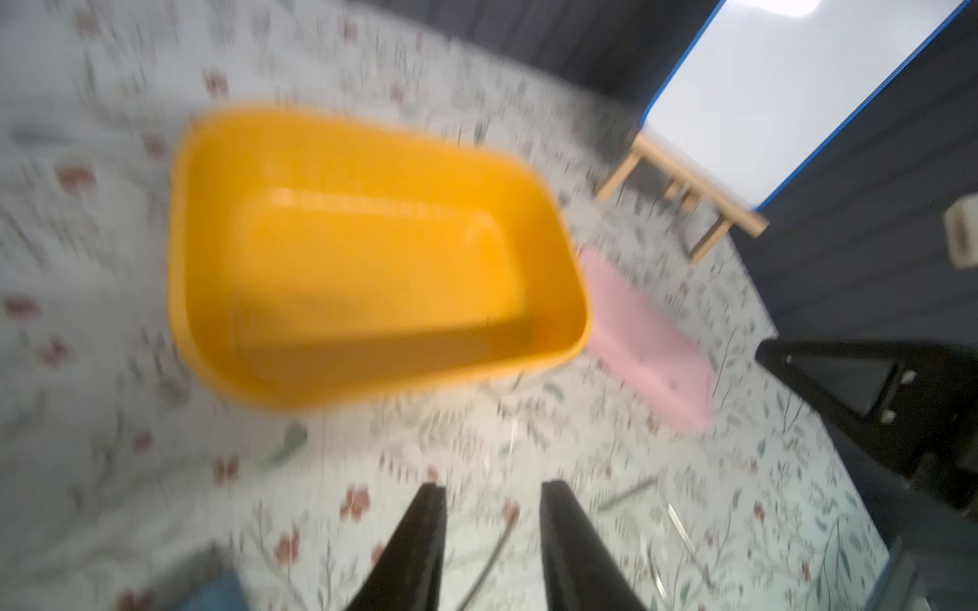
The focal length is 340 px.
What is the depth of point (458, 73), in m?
0.396
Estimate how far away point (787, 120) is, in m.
0.373
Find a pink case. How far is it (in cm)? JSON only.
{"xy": [643, 349], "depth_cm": 34.0}
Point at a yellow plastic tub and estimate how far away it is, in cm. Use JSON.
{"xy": [375, 266], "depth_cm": 25.5}
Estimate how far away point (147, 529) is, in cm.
15.6
